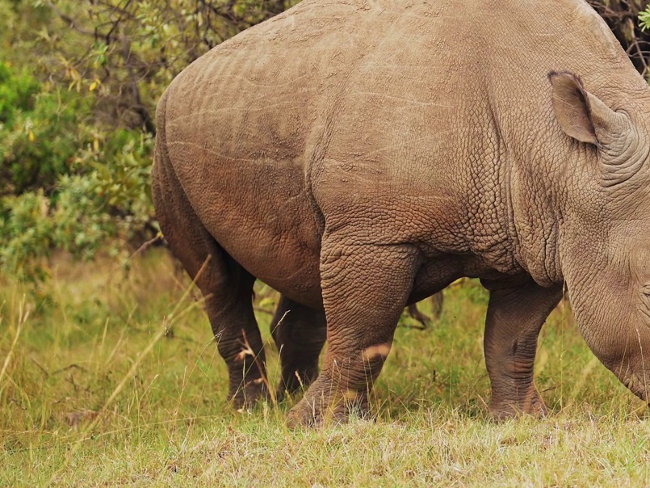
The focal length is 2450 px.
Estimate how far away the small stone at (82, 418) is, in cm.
1293.0
